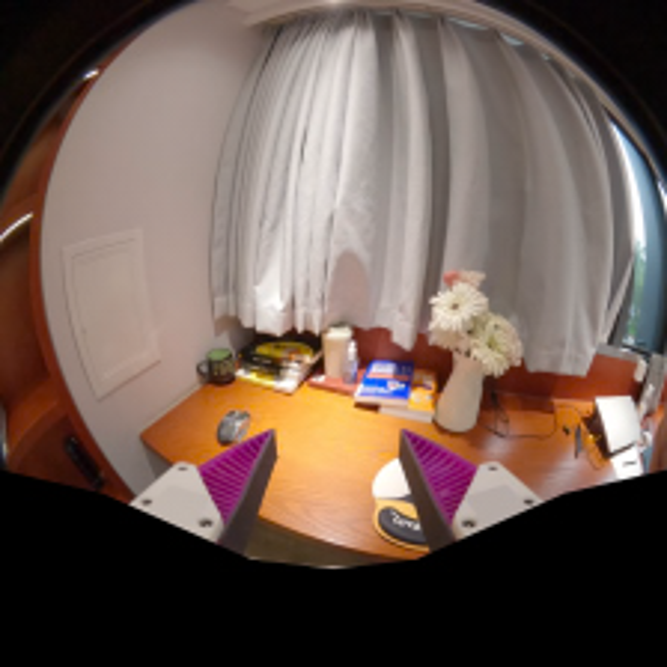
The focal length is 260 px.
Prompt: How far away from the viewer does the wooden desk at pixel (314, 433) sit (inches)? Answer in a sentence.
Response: From the viewpoint of this photo, the wooden desk at pixel (314, 433) is 24.1 inches away.

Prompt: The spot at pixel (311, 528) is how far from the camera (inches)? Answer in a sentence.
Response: Judging by eye, the spot at pixel (311, 528) is 14.4 inches from the camera.

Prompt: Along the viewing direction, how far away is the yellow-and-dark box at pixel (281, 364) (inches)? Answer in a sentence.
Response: In this image, the depth of the yellow-and-dark box at pixel (281, 364) is roughly 31.3 inches.

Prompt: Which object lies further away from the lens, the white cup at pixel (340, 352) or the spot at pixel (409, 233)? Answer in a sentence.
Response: Out of the white cup at pixel (340, 352) and the spot at pixel (409, 233), the one further from the camera is the white cup at pixel (340, 352).

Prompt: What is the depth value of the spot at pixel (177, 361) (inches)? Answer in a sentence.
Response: Relative to the camera, the spot at pixel (177, 361) sits at a depth of 26.2 inches.

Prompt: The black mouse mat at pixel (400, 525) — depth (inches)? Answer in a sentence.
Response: The camera sees the black mouse mat at pixel (400, 525) at a depth of 13.8 inches.

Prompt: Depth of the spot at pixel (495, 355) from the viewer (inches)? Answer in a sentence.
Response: The camera is separated from the spot at pixel (495, 355) by 17.8 inches.

